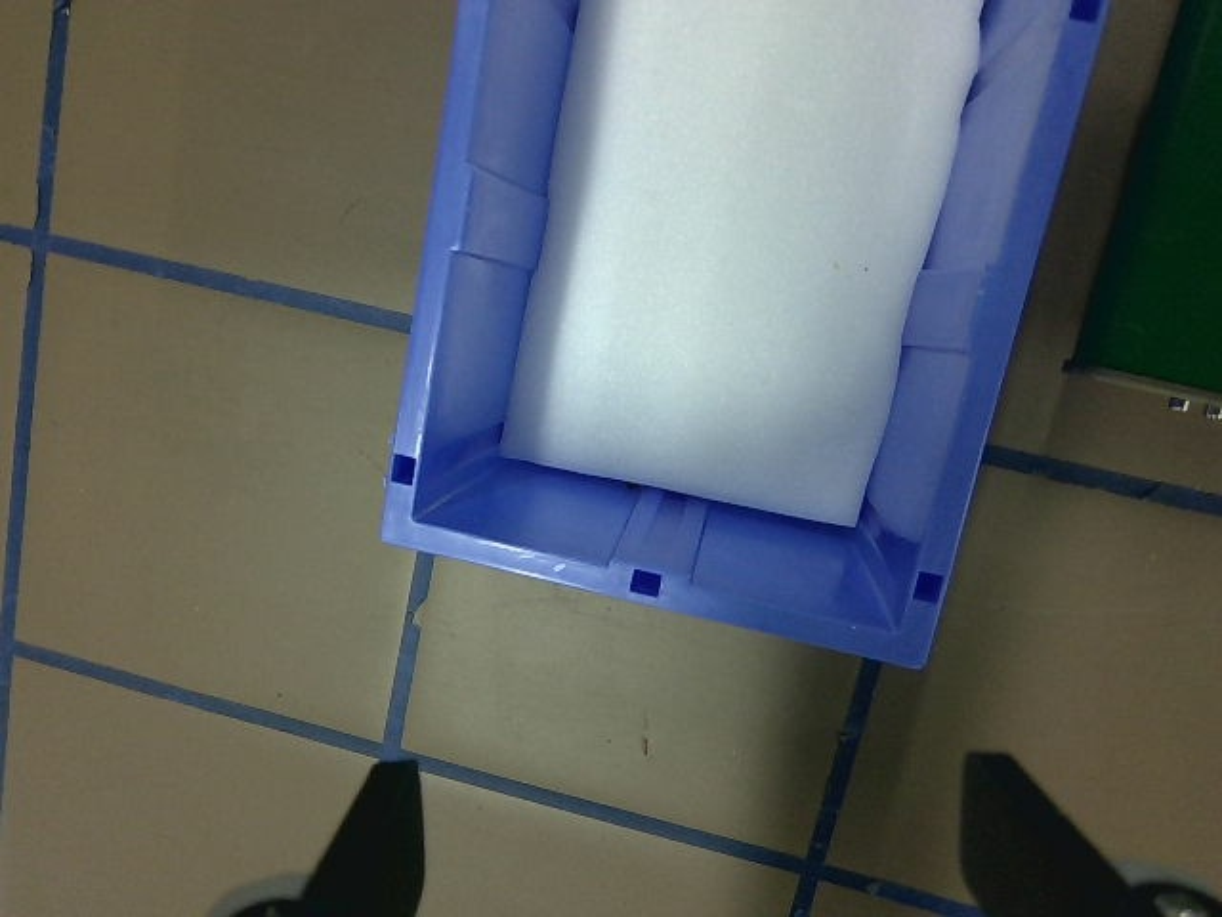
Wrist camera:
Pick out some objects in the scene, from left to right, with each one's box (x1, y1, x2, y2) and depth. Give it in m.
blue plastic bin: [384, 0, 1107, 667]; 0.348 m
white foam sheet: [502, 0, 981, 525]; 0.393 m

